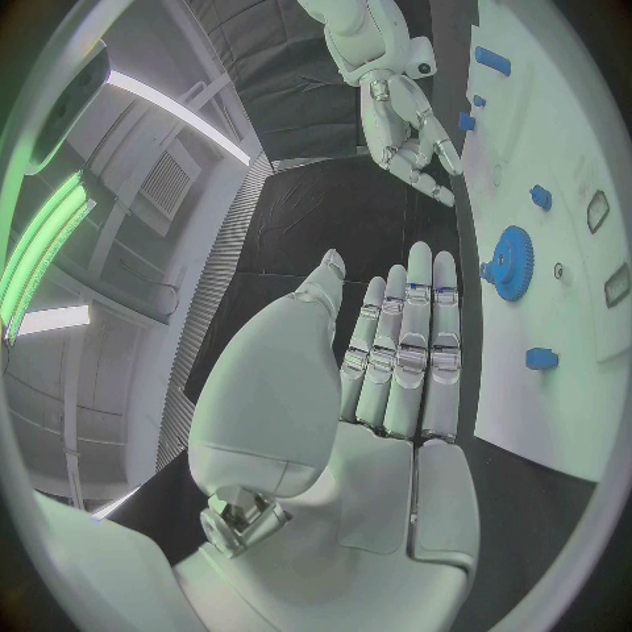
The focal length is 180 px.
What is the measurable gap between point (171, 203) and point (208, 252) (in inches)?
35.45

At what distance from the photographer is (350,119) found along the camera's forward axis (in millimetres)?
918

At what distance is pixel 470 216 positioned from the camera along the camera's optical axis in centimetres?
23.5

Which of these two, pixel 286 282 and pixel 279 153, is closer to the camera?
pixel 286 282

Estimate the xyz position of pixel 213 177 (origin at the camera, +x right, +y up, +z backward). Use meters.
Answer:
(-1.413, 1.527, -1.871)

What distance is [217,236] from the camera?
1.598m

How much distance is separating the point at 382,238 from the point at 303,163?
0.962m

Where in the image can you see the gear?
[508, 262]

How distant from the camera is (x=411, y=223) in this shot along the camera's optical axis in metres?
0.746

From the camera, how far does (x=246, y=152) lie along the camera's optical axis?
6.309 feet

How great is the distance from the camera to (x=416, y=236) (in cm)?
71.6

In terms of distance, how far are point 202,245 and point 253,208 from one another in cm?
72.4

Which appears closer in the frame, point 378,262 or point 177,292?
point 378,262

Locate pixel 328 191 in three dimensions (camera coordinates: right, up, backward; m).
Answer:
(0.062, 0.658, -1.040)

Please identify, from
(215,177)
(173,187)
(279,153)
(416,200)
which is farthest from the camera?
(215,177)

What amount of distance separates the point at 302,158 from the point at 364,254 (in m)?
1.047

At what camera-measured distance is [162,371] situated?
1343 millimetres

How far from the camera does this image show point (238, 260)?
123.8 cm
